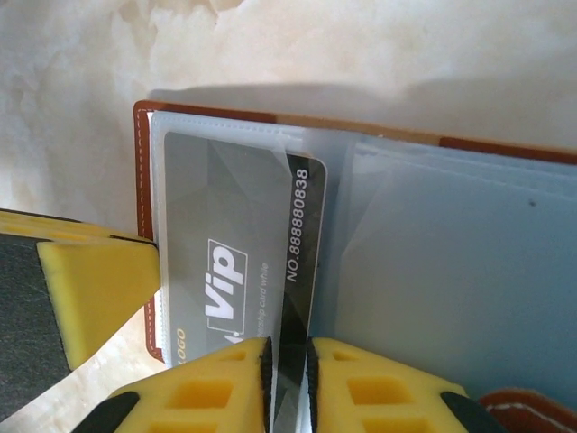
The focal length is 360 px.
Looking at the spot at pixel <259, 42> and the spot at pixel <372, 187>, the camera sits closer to the spot at pixel <372, 187>.
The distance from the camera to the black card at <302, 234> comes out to 0.086 m.
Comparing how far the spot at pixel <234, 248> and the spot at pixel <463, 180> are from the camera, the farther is the spot at pixel <234, 248>.
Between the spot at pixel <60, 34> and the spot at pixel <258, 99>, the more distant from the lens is the spot at pixel <60, 34>.
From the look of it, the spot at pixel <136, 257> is 0.112 m from the camera.
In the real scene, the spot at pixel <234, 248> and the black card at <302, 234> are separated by 0.023 m, point to point.
